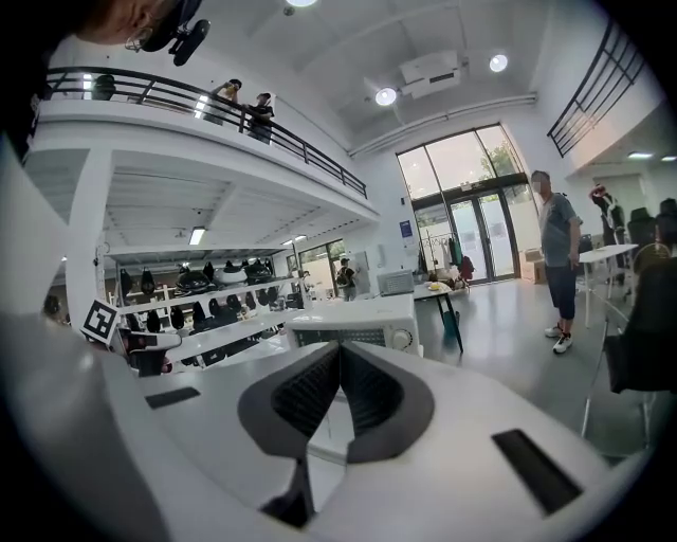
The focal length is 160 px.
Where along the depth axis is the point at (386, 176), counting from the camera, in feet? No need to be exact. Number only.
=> 15
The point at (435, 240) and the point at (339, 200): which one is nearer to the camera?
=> point at (339, 200)
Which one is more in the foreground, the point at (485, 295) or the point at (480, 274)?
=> point at (485, 295)
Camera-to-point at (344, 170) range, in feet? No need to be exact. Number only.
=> 13
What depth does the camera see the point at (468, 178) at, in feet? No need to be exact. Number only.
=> 11
